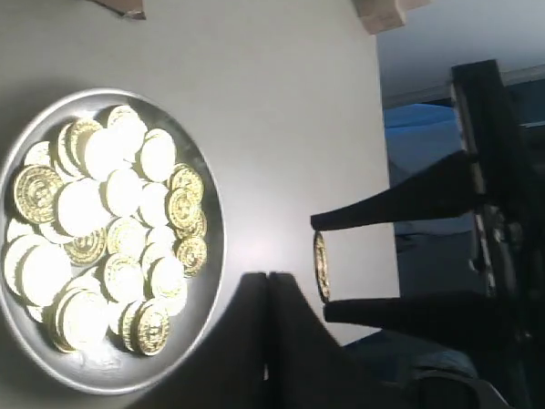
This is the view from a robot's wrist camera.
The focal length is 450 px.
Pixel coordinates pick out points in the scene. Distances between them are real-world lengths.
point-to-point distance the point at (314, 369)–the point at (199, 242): 30.9 cm.
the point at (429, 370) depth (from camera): 50.1 cm.
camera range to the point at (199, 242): 37.6 cm.
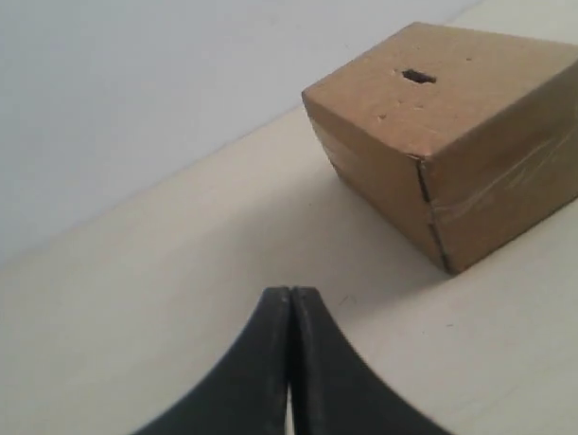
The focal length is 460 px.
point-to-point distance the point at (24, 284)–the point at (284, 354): 61.8 cm.
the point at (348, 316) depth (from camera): 34.4 cm.
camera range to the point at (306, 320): 9.7 cm.
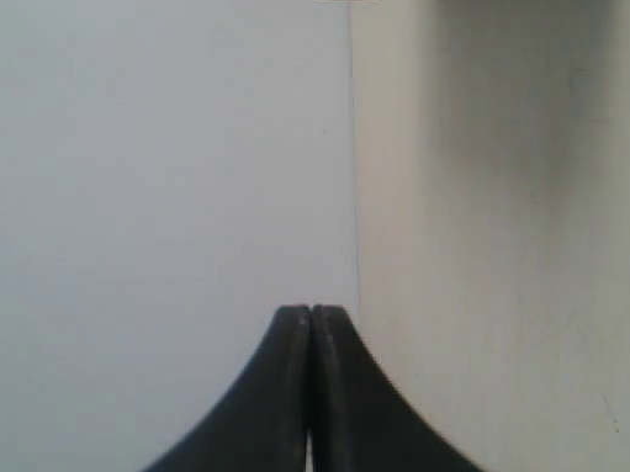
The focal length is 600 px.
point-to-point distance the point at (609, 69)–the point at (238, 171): 44.5 cm.
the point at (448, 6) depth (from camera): 42.3 cm.
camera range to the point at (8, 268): 62.2 cm.
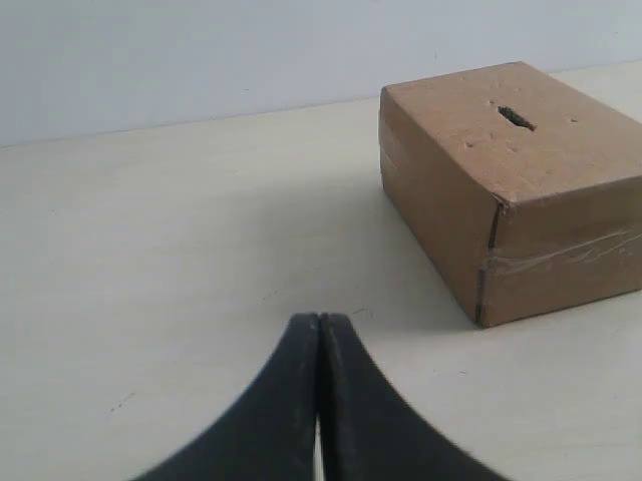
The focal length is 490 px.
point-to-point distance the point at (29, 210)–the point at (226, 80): 27.6 cm.
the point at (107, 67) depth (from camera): 60.7 cm.
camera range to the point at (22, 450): 29.1 cm.
